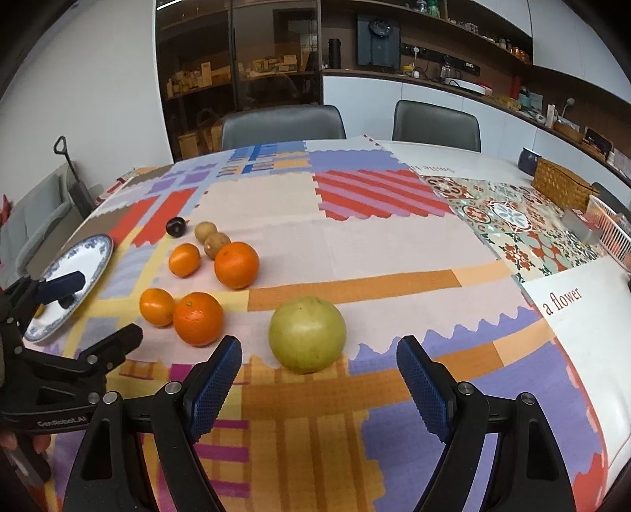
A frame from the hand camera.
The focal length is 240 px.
1. How far do you reckon the point at [456, 181] is from the point at [205, 185], in centimetres?
Around 48.4 centimeters
2. Compute the depth difference, the point at [456, 181] minus the point at [288, 205]. Measure in centimetres.
Around 8.6 centimeters
3. Tell me the distance from the camera to the point at [306, 143]. Measure in centimetres.
Around 57.8 centimeters
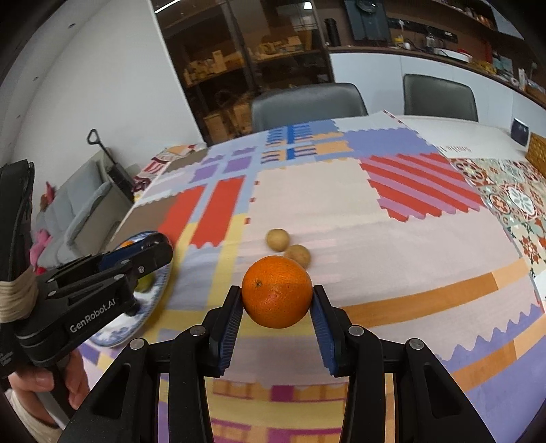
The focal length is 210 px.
4. How far do you reckon the point at [342, 153] is from the point at [338, 67], in centimetres?
Around 77.9 centimeters
5. Compute the depth difference, the point at [342, 153] minus the point at [402, 303]. Measure in centimetres.
Around 21.3 centimeters
6. Tell me the distance from the camera to the point at [191, 226]. Measure in centimetres.
Around 32.6 centimeters
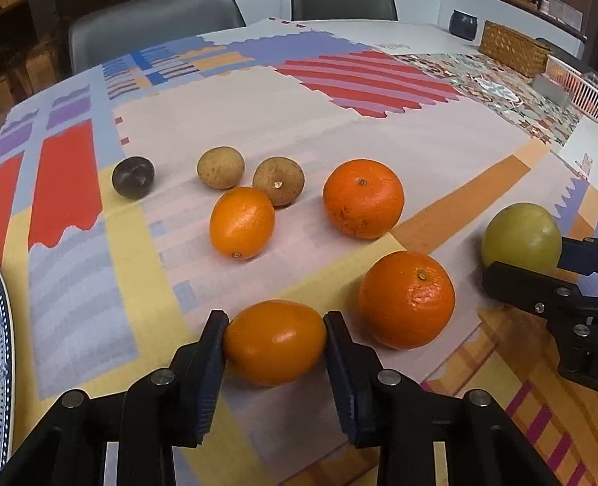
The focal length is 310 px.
7. How far do you reckon the point at [340, 397] is from the point at [417, 229], in centimetres?
Around 11.4 centimeters
8. Tell me the distance from the camera to the point at [498, 77]. Measure in centimetres.
Around 43.7 centimeters
